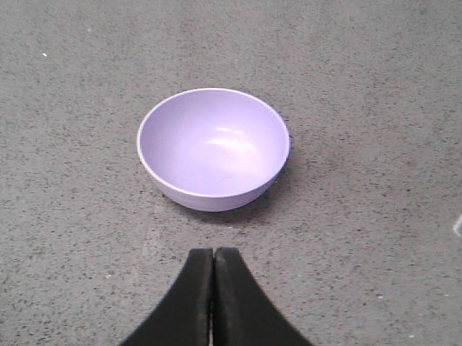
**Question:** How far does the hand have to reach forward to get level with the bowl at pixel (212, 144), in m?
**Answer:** 0.310

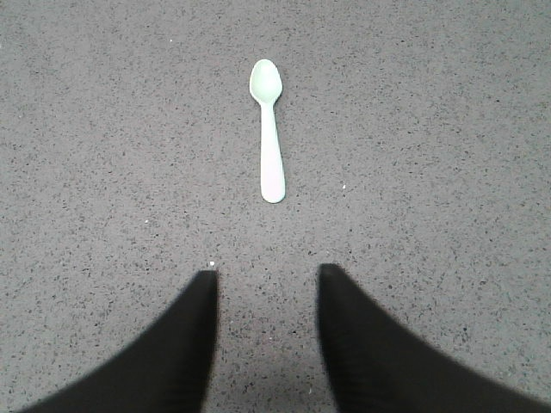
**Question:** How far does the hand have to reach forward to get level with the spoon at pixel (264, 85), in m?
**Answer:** 0.332

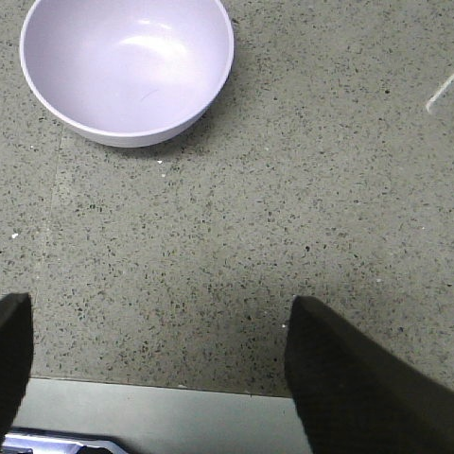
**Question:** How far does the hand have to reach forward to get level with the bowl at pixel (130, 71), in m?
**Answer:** 0.256

